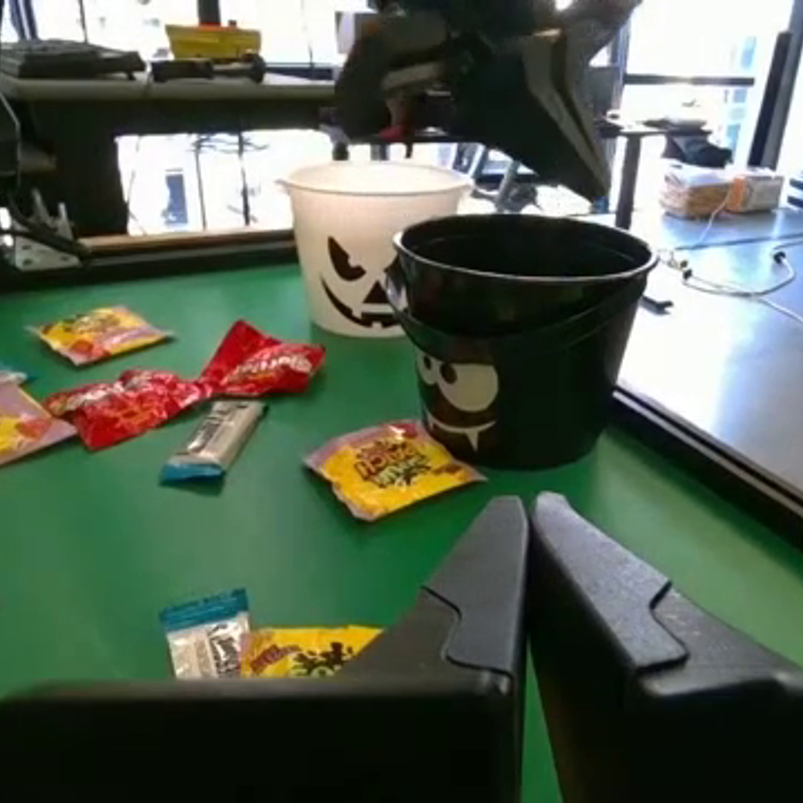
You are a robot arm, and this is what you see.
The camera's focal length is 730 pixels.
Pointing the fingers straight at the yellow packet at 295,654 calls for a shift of 7.3 centimetres to the left and 12.5 centimetres down.
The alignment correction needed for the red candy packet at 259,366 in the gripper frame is 14.9 centimetres to the left and 9.2 centimetres down.
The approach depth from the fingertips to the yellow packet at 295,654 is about 12.3 centimetres.
